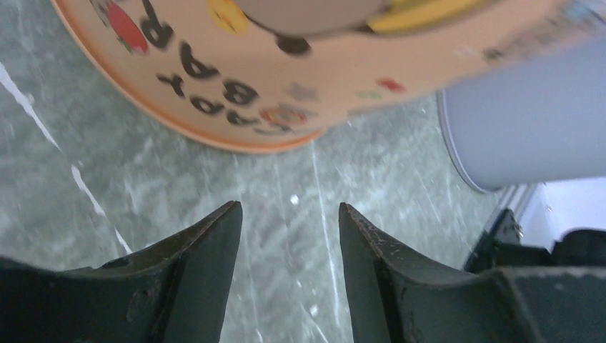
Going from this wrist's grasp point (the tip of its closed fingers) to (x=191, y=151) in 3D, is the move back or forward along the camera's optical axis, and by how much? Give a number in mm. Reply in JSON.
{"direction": "forward", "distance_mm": 57}

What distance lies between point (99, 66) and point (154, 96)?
0.107 feet

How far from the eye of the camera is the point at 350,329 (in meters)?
0.281

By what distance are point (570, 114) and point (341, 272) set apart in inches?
11.52

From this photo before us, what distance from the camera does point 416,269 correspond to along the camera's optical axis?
2.90 inches

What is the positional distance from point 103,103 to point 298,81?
12.9cm

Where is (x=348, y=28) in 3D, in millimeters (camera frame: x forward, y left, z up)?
(88, -13, 42)

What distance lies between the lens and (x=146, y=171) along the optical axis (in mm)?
189

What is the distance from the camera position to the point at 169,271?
7.3 cm

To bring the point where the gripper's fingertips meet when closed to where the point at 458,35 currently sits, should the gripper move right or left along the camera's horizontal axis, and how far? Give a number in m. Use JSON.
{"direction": "right", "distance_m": 0.049}

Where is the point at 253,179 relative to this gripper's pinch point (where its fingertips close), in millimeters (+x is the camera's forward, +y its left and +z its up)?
(83, 31, 13)

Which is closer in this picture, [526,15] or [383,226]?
[526,15]

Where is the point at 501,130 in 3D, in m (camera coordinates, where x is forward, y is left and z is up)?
(0.367, -0.239, 0.052)

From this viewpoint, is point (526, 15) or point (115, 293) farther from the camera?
point (526, 15)

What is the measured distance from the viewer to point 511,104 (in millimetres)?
351

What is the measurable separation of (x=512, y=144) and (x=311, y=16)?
37.6 cm

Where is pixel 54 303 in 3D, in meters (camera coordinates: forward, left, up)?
(0.043, 0.035, -0.018)

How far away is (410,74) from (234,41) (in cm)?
6.2

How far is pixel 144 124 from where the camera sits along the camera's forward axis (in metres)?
0.190

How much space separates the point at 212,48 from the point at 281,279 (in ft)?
0.598

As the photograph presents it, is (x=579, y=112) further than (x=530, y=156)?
No

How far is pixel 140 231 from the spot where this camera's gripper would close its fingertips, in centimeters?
9.9

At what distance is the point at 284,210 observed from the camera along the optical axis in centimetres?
24.8

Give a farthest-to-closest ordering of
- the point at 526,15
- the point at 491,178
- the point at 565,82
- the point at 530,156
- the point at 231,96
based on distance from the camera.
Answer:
the point at 491,178 > the point at 530,156 > the point at 565,82 > the point at 231,96 > the point at 526,15

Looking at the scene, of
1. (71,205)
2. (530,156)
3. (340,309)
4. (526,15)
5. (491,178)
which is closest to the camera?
(526,15)

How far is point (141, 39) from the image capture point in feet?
0.422

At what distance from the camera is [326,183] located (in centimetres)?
27.6
